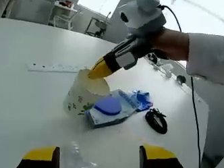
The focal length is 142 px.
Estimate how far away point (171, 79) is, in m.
1.414
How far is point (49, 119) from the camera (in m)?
0.294
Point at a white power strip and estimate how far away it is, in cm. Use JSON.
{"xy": [51, 68], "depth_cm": 47.1}
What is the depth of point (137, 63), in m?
1.192
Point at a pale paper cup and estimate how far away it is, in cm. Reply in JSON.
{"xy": [80, 98], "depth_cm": 25.6}
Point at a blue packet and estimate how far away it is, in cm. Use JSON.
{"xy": [112, 110], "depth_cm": 41.0}
